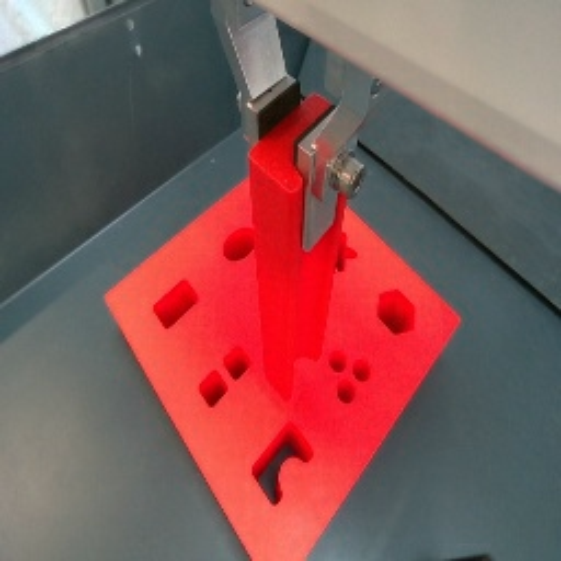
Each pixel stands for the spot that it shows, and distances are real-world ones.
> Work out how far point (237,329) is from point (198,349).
Approx. 3.5 centimetres.
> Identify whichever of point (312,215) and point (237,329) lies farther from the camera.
Point (237,329).
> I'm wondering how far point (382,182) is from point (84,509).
Approx. 41.2 centimetres.
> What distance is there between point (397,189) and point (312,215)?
Approx. 34.7 centimetres.
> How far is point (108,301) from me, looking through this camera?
Approx. 29.9 centimetres.
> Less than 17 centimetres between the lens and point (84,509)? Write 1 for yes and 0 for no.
0
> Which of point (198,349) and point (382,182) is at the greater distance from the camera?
Point (382,182).
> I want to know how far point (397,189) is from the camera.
Approx. 43.9 centimetres.
